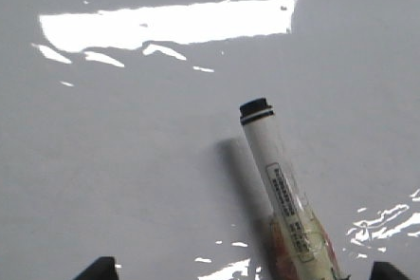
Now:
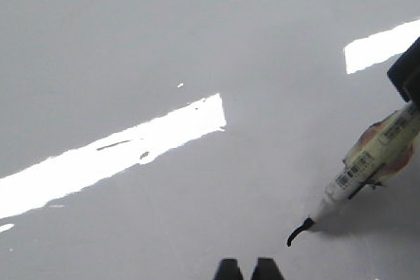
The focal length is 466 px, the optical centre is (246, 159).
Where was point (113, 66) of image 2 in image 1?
out of view
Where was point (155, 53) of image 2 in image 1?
out of view
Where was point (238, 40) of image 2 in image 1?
out of view
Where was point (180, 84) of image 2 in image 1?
out of view
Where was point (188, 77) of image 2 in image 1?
out of view
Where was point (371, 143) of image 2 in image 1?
moved
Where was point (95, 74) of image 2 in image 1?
out of view
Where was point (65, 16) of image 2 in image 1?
out of view
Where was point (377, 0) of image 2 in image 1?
out of view
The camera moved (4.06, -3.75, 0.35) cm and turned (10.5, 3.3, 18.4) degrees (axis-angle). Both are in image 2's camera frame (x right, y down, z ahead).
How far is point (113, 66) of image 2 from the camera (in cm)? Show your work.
Same point in image 1: out of view, so can't triangulate
Depth ≈ 27.4 cm
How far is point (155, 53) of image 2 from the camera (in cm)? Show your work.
Same point in image 1: out of view, so can't triangulate
Depth ≈ 29.0 cm
